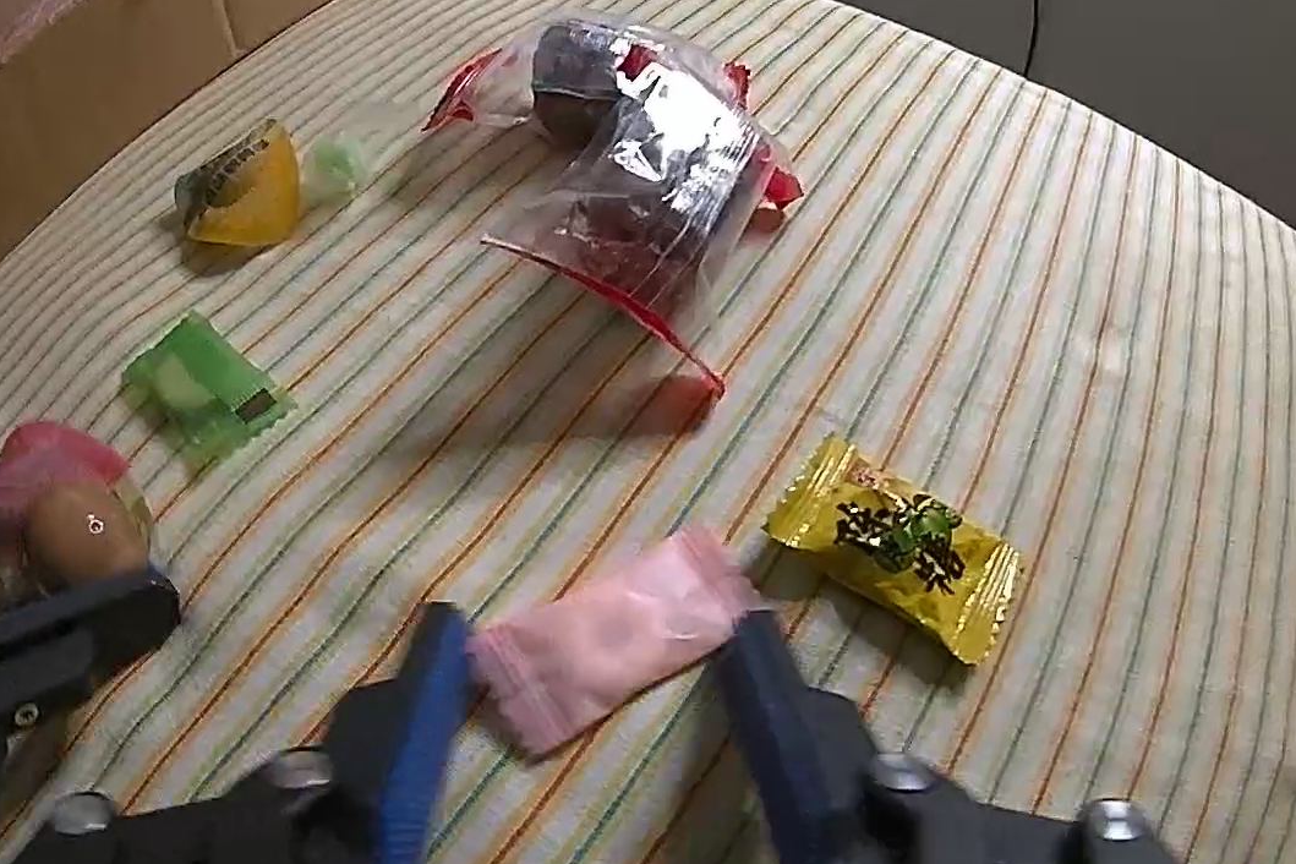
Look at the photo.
If a text caption were centered exactly between the small green candy packet at (219, 402) and the yellow candy packet at (879, 534), on which side of the caption would the yellow candy packet at (879, 534) be: right or left? right
If the small green candy packet at (219, 402) started tipping sideways toward the yellow candy packet at (879, 534), which side of the small green candy packet at (219, 402), left or right as the camera sees it, would need a brace? right
